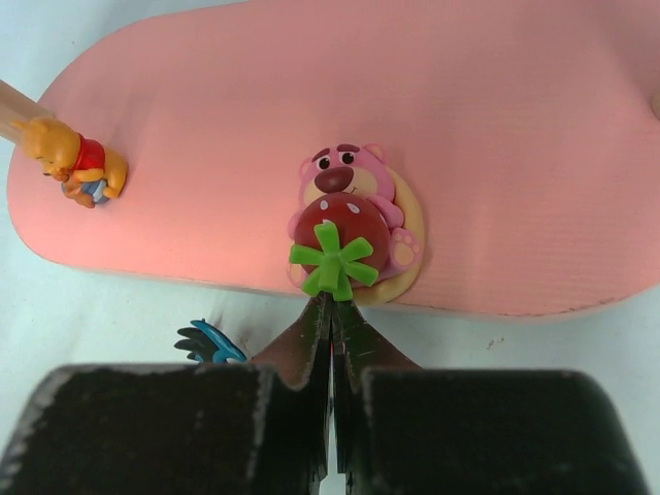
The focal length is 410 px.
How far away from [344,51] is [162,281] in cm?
16.3

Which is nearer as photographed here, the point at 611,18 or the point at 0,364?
the point at 611,18

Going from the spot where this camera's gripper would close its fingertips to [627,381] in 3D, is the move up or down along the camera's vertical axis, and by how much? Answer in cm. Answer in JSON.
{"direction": "down", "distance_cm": 3.3}

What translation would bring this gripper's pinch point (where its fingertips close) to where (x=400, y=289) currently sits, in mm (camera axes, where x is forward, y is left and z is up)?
(5, -26, 2)

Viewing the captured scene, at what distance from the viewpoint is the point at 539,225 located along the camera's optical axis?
6.04 inches

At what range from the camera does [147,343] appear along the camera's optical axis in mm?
223

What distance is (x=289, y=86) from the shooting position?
214mm

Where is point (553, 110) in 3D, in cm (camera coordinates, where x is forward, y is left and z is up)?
(16.6, -9.1, 5.8)

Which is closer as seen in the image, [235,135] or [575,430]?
[575,430]

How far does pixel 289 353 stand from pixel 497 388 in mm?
59

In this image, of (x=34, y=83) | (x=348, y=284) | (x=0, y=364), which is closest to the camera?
(x=348, y=284)

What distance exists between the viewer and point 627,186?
14.8 centimetres

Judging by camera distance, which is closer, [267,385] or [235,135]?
[267,385]

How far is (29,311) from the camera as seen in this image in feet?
0.84

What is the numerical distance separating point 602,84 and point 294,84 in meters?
0.14

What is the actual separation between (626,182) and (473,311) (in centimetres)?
7.5

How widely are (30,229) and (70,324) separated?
0.06 m

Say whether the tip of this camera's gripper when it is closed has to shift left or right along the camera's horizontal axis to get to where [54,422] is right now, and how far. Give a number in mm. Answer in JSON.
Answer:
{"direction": "left", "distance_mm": 21}

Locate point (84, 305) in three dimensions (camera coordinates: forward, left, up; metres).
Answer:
(0.246, 0.154, -0.034)

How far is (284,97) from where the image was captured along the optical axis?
21.3 cm

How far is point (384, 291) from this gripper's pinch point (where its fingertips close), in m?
0.02

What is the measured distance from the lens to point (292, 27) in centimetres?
22.8

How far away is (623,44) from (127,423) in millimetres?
216

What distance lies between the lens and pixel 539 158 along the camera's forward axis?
0.530 ft

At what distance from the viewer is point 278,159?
20.0cm

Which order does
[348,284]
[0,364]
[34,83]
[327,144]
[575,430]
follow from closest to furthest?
[575,430]
[348,284]
[327,144]
[0,364]
[34,83]

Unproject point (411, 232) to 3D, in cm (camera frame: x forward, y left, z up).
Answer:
(14.6, -2.8, 0.7)
